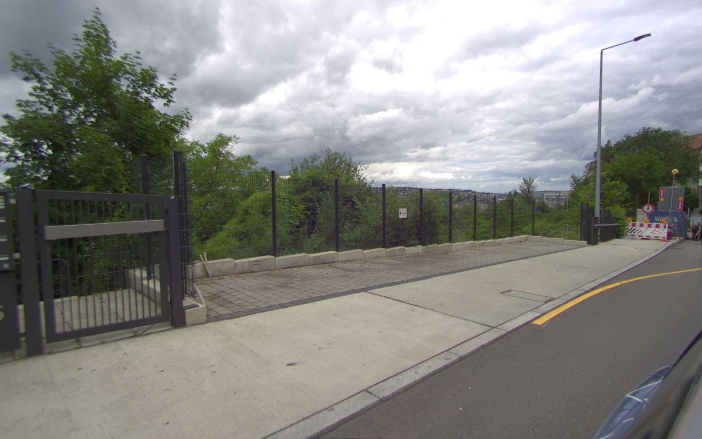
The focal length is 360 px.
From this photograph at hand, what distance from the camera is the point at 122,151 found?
361 inches

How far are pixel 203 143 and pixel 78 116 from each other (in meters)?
12.8

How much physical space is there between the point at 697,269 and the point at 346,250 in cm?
1032

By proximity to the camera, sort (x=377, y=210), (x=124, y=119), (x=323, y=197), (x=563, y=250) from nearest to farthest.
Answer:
(x=124, y=119)
(x=323, y=197)
(x=377, y=210)
(x=563, y=250)

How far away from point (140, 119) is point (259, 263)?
4.51 m

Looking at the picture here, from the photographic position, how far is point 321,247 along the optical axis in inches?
454

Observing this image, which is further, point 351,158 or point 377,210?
point 351,158

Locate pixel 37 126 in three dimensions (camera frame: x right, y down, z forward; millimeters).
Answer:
(-6447, -1795, 7572)

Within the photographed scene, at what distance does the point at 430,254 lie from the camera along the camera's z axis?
12.0m

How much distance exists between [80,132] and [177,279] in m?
3.29

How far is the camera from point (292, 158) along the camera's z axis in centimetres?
1447

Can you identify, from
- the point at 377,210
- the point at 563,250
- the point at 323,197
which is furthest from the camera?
the point at 563,250

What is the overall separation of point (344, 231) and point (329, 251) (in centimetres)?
300

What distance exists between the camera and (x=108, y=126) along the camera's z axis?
25.8ft

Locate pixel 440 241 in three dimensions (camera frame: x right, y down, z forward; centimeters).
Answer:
(375, 99, 1439)

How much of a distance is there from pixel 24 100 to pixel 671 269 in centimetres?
1723

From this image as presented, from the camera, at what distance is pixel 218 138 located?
807 inches

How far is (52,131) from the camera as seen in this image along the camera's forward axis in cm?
778

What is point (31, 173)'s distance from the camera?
823cm

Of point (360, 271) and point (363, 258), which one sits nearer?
point (360, 271)

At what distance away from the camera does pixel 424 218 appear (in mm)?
13517

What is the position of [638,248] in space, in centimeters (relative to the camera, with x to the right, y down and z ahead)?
(1337, 147, 1661)

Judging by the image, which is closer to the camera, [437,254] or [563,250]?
[437,254]
